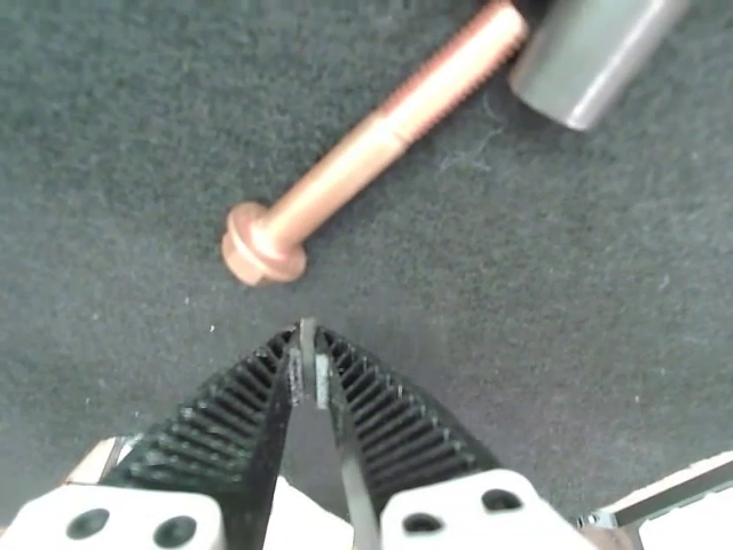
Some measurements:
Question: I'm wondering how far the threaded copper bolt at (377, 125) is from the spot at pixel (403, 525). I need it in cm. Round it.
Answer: 7

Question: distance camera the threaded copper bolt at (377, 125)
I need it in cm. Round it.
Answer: 10

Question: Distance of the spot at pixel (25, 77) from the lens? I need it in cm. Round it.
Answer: 11

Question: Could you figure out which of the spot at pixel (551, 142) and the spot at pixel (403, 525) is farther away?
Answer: spot at pixel (551, 142)

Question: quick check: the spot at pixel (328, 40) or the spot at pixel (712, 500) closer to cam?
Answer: spot at pixel (328, 40)

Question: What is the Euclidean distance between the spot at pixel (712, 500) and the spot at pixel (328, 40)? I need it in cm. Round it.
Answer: 19

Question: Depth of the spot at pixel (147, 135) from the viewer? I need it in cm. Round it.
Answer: 12

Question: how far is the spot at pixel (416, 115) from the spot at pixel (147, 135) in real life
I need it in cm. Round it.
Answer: 6

